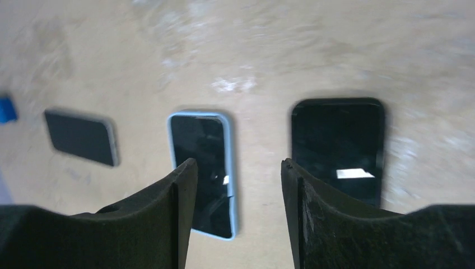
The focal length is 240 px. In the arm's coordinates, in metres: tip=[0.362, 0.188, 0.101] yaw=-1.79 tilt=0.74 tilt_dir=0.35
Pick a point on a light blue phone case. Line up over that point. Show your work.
Light blue phone case: at (205, 114)
Going straight down, the gripper lands at: (283, 130)
Offset right in the picture ≈ -0.078 m
Offset up in the picture ≈ 0.010 m
Picture right, in the arm's axes = (cos(yaw), sin(yaw)) = (cos(-1.79), sin(-1.79)) = (-0.217, -0.976)
Picture up, in the arm's axes = (-sin(yaw), cos(yaw)) = (0.976, -0.217)
Move = offset right × picture right + offset up × picture up = -0.078 × (-0.217, -0.976) + 0.010 × (0.976, -0.217) = (0.027, 0.074) m
Target = tip + move = (0.362, 0.188) + (0.027, 0.074) = (0.389, 0.262) m
Length of the move = √(0.027² + 0.074²) = 0.079 m
Lined up to begin with (within 0.02 m)? 0.079 ≥ 0.02, so no
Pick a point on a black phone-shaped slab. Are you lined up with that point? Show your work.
Black phone-shaped slab: at (81, 133)
Going straight down, the gripper lands at: (283, 130)
Offset right in the picture ≈ -0.295 m
Offset up in the picture ≈ -0.035 m
Picture right, in the arm's axes = (cos(yaw), sin(yaw)) = (cos(-1.79), sin(-1.79)) = (-0.217, -0.976)
Picture up, in the arm's axes = (-sin(yaw), cos(yaw)) = (0.976, -0.217)
Move = offset right × picture right + offset up × picture up = -0.295 × (-0.217, -0.976) + (-0.035) × (0.976, -0.217) = (0.030, 0.296) m
Target = tip + move = (0.362, 0.188) + (0.030, 0.296) = (0.392, 0.484) m
Length of the move = √(0.030² + 0.296²) = 0.298 m
Lined up (within 0.02 m)? 0.298 ≥ 0.02, so no
